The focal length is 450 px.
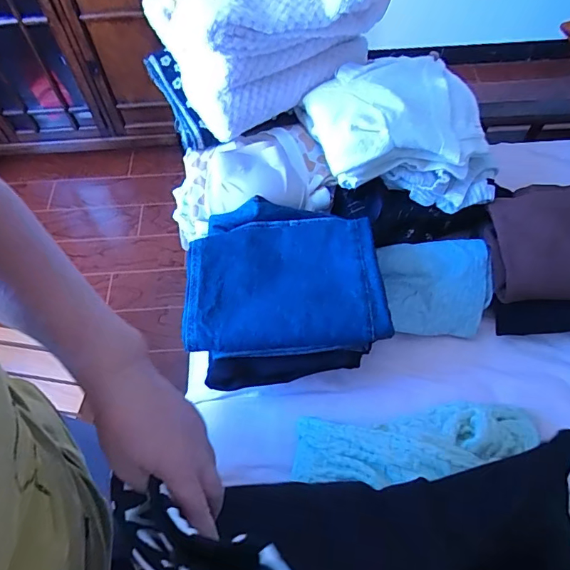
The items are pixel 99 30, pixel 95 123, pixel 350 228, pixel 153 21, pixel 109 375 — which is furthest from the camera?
pixel 95 123

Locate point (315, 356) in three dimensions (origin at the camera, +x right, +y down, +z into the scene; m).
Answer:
(0.042, 0.099, 0.627)

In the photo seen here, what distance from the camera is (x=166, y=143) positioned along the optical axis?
5.650 ft

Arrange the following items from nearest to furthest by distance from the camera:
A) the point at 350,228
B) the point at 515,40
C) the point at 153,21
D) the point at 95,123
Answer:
the point at 350,228, the point at 153,21, the point at 95,123, the point at 515,40

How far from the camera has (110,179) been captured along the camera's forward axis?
1.82 m

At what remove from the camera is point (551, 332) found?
2.326ft

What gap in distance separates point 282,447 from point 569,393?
454 millimetres

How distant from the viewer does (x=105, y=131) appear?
172.1 cm

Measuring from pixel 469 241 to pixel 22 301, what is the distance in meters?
0.65

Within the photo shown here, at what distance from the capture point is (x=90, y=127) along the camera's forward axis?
5.628 ft

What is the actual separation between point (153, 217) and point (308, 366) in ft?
4.00

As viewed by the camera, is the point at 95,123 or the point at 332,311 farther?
the point at 95,123

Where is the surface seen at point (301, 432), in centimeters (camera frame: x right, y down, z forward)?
(2.3, 20.9, 64.6)

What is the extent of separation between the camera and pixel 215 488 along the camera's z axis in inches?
14.04

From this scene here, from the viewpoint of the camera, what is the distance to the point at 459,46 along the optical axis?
6.343ft

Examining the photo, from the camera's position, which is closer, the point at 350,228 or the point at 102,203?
the point at 350,228

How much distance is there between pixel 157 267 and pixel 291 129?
914 millimetres

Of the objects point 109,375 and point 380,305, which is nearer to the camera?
point 109,375

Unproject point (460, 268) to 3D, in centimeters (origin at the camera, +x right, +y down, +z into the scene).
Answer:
(28.0, -2.7, 72.5)

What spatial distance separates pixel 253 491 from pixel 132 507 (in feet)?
0.51

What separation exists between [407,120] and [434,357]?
366mm

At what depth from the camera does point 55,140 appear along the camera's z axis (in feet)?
5.71

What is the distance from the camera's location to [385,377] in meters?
0.72
